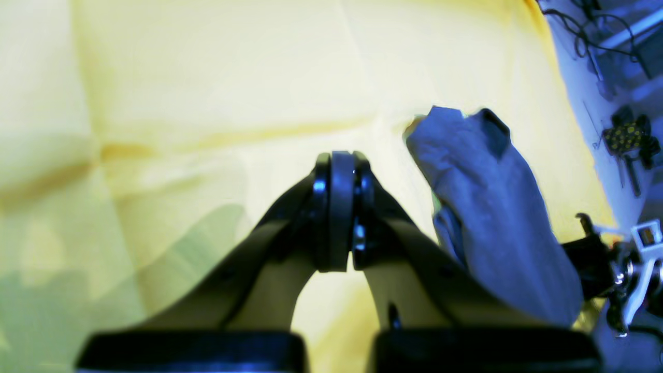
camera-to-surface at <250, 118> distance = 20.8 cm
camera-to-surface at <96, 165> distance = 15.6 cm
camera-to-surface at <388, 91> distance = 29.0 cm
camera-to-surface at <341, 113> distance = 25.2 cm
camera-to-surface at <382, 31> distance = 30.7 cm
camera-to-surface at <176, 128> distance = 18.1 cm
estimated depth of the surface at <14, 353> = 12.3 cm
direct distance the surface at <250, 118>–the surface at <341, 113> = 8.3 cm
